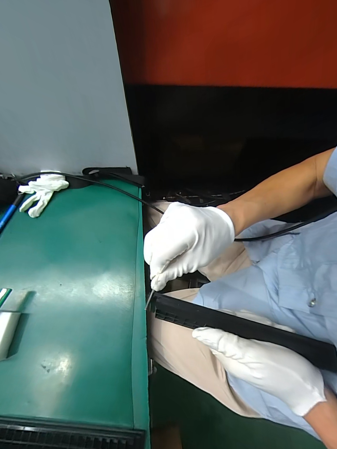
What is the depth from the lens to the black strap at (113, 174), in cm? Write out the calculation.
Opposite edges: (82, 170), (144, 181)
Physical size across the line of sight ≈ 15.4 cm
Size in pixels = √((144 − 82)² + (181 − 170)²) = 63 px
Focal length ≈ 190 px
Distance = focal length × physical size ÷ size in pixels = 190 × 15.4 ÷ 63 = 46.4 cm
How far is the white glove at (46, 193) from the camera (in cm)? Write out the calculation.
Opposite edges: (57, 174), (19, 211)
Physical size across the line of sight ≈ 12.5 cm
Size in pixels = √((57 − 19)² + (211 − 174)²) = 53 px
Distance = focal length × physical size ÷ size in pixels = 190 × 12.5 ÷ 53 = 44.8 cm
